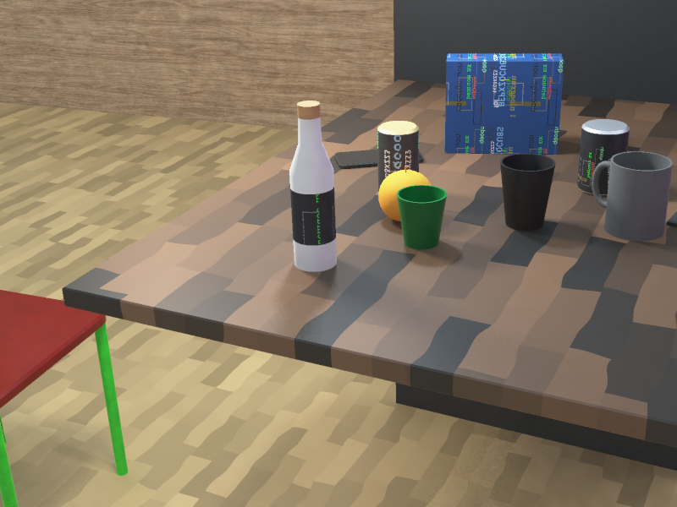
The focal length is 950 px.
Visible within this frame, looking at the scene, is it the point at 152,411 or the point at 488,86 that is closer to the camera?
the point at 488,86

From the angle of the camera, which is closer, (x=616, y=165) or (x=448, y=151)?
(x=616, y=165)

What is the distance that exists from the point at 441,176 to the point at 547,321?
0.532 meters

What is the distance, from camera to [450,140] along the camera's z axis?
1.742m

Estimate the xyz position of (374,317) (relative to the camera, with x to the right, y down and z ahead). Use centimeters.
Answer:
(4.5, 8.0, 118.9)

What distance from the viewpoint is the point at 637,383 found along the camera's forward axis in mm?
1035

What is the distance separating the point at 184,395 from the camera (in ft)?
8.883

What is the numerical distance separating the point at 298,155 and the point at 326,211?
8.6 centimetres

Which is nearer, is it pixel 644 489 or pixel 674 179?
pixel 674 179

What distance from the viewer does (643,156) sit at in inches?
55.22

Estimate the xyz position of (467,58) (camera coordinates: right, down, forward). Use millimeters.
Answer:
(230, -348, 1690)

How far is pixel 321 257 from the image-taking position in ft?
4.282

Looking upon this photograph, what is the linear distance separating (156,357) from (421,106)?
1306 millimetres

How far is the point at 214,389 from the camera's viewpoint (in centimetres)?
273.1

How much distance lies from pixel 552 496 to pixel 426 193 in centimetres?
116.3

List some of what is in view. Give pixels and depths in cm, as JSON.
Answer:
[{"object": "can", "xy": [397, 148], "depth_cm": 148.9}, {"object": "cup", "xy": [421, 215], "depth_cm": 133.8}]

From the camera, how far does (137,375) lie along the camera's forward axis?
2815 millimetres

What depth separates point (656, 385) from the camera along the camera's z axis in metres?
1.029
